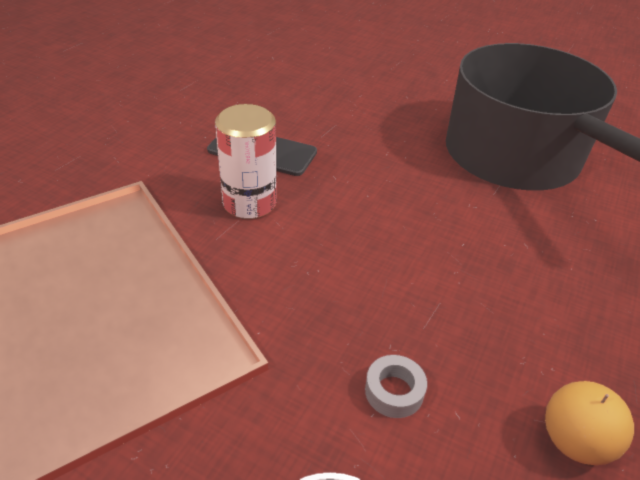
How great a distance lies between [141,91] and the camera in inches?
35.59

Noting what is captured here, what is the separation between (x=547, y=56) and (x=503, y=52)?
6.2 cm

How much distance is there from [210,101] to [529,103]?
49.1 centimetres

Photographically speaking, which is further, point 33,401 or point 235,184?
point 235,184

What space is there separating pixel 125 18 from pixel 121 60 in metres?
0.183

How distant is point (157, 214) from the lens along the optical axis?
68.1 cm

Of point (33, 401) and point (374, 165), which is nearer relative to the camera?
point (33, 401)

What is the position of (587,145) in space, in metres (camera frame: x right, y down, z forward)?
(0.342, -0.121, 0.730)

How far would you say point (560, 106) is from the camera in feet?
2.772

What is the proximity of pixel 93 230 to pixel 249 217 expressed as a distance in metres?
0.179

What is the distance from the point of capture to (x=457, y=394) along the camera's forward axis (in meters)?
0.522

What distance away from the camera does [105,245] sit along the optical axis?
25.23 inches

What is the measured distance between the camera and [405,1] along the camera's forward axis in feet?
4.067

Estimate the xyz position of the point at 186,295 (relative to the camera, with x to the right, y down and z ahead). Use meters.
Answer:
(-0.138, 0.057, 0.592)

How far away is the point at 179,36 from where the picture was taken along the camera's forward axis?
106.0cm

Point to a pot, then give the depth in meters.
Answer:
(525, 135), 0.702 meters

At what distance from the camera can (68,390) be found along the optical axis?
0.505 m

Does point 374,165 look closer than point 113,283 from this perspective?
No
